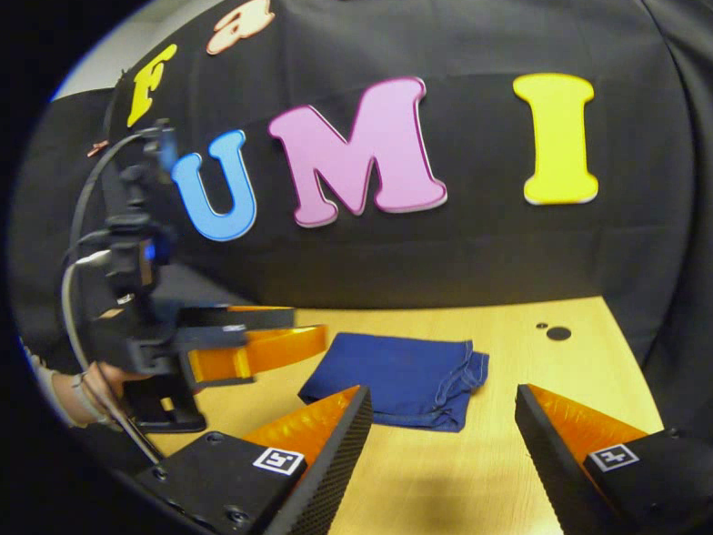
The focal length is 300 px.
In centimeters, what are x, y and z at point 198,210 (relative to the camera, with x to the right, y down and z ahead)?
(-48.7, -18.2, 76.8)

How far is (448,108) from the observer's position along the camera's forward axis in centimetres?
44.3

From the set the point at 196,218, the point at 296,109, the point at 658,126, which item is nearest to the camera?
the point at 658,126

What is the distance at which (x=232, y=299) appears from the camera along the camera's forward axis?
958 mm

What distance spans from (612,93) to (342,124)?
0.556 metres

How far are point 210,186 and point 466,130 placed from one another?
0.669 meters

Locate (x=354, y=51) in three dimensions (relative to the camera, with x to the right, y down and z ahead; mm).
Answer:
(-45, -490, 438)

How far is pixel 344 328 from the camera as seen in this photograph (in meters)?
0.782

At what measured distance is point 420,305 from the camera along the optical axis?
0.733 metres

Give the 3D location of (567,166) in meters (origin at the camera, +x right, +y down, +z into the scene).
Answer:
(0.387, -0.226, 0.413)

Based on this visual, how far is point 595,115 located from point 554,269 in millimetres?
399

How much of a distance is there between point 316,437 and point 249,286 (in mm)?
864

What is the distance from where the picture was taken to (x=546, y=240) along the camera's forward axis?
0.511 metres

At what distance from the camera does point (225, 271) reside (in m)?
0.883

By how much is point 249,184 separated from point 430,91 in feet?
1.619

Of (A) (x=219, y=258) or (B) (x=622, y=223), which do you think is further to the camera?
(A) (x=219, y=258)

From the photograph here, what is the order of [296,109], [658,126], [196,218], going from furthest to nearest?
[196,218], [296,109], [658,126]

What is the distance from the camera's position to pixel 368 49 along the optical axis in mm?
426

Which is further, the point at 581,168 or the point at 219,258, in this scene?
the point at 219,258

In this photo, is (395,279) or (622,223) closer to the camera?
(622,223)

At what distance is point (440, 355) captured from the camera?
1.687 ft

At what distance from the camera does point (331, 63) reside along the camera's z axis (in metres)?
0.467

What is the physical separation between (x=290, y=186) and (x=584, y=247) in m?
0.693
